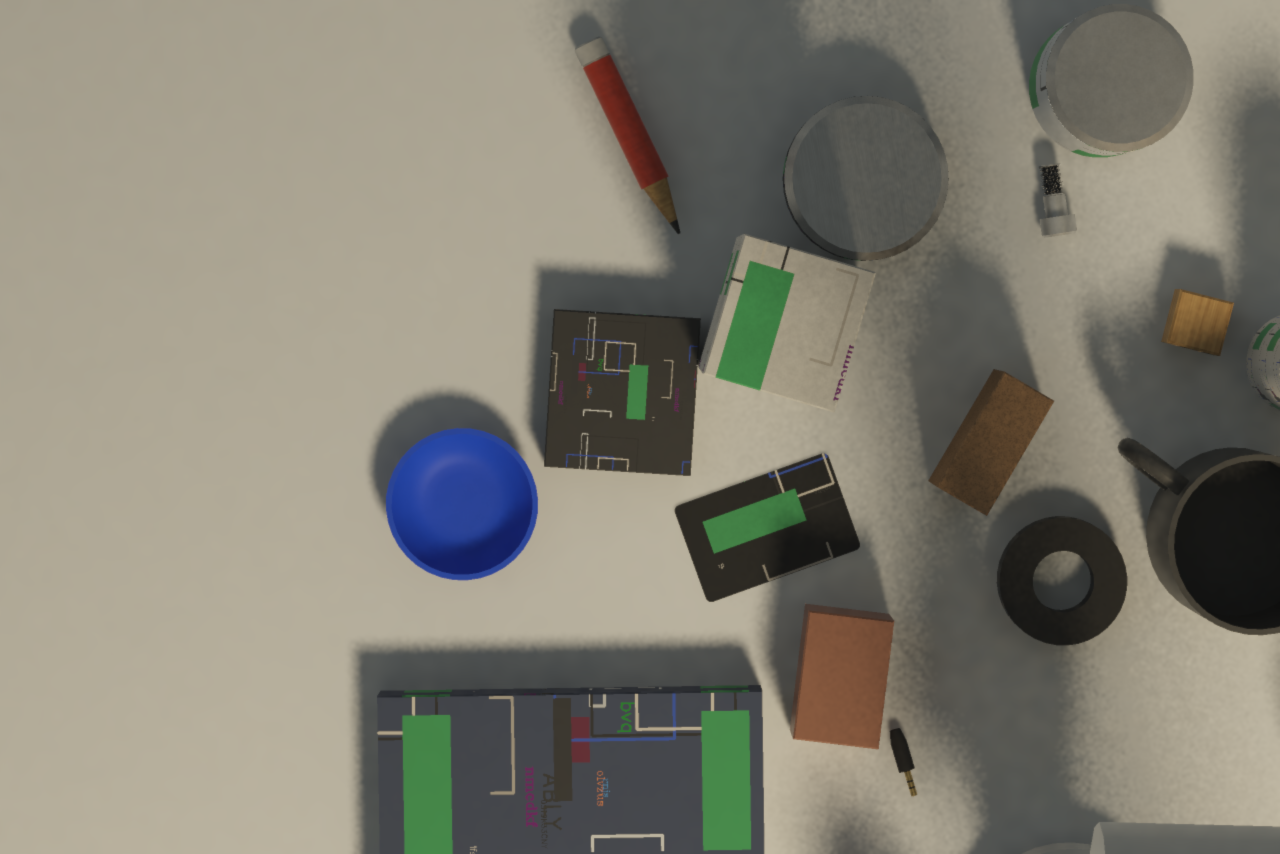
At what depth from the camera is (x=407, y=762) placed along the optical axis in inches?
94.03

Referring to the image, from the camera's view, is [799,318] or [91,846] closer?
[799,318]

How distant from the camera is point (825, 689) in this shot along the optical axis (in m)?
2.365

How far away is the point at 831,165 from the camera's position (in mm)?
2374

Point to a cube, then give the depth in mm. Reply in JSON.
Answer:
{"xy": [1197, 322], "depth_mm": 2383}

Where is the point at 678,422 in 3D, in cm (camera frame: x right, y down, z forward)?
(2.0, -0.2, 238.8)

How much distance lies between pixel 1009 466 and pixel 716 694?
0.196 meters

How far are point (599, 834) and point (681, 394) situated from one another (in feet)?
0.762

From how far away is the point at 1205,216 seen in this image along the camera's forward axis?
7.907 feet

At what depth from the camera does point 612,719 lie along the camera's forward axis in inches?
94.01

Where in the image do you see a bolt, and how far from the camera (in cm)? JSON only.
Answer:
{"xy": [1055, 205], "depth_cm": 239.5}

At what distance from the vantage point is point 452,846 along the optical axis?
7.840ft

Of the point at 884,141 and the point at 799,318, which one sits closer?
the point at 799,318

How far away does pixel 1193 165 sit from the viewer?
2409 millimetres

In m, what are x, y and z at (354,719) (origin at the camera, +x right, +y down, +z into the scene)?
(-0.150, 0.154, 2.418)

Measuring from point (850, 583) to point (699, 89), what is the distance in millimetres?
271

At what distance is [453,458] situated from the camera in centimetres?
240.9

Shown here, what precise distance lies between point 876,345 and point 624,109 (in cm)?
18.1

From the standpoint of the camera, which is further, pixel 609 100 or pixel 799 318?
pixel 609 100
